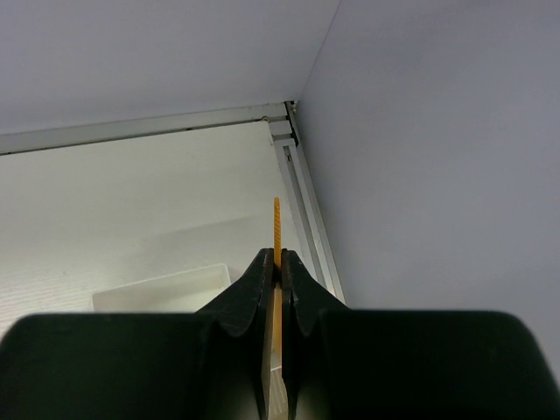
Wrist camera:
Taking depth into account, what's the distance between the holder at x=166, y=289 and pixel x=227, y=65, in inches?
10.2 in
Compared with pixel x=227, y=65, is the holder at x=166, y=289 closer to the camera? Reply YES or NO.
YES
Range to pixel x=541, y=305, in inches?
8.1 in
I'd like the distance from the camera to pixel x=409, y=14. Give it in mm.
262 mm
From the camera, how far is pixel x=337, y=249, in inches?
18.7 in
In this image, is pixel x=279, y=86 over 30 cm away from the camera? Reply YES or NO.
YES
